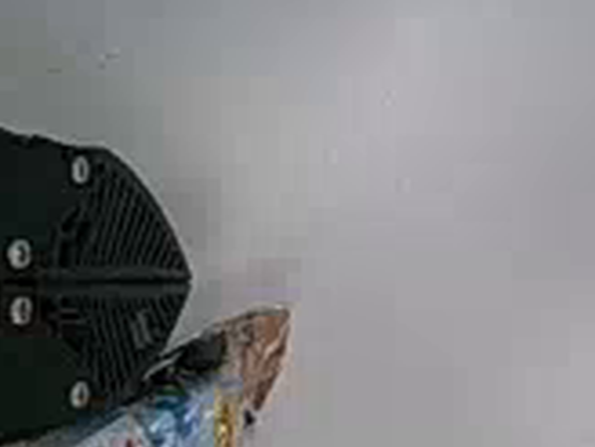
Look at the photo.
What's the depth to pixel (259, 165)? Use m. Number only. 0.245
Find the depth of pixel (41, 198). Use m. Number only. 0.190
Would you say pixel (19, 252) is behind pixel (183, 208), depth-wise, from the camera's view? nope
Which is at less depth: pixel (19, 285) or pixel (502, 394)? pixel (19, 285)
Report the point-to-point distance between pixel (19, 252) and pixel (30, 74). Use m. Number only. 0.044
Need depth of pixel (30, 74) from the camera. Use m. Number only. 0.201
